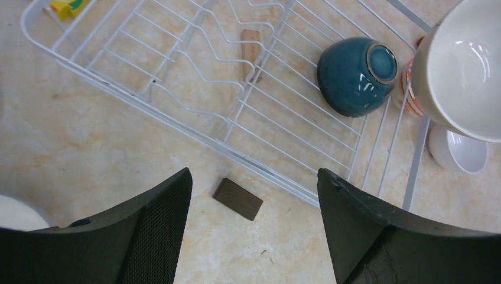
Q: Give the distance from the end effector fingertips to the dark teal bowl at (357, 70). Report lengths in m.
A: 0.259 meters
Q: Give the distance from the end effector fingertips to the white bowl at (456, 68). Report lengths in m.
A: 0.190 meters
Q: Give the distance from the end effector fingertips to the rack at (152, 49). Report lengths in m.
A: 0.265 meters
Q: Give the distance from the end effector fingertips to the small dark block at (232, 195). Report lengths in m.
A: 0.181 meters
